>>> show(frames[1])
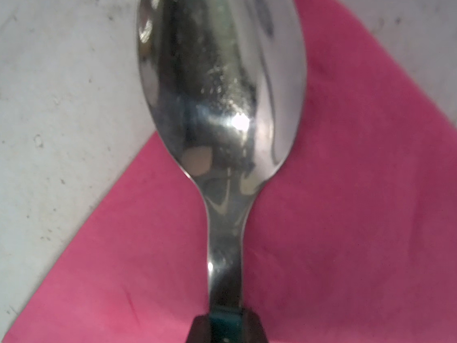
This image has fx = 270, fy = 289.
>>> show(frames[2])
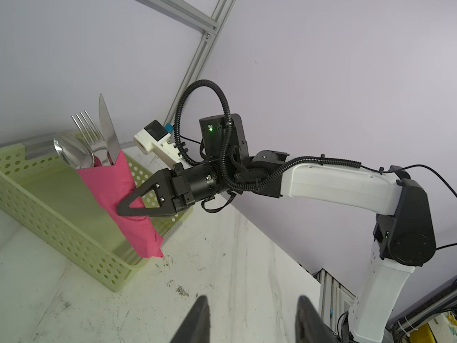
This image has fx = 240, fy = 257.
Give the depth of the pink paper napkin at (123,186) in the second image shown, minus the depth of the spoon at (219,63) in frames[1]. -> 11.6 in
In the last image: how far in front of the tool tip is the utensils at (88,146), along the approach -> 11.0 in
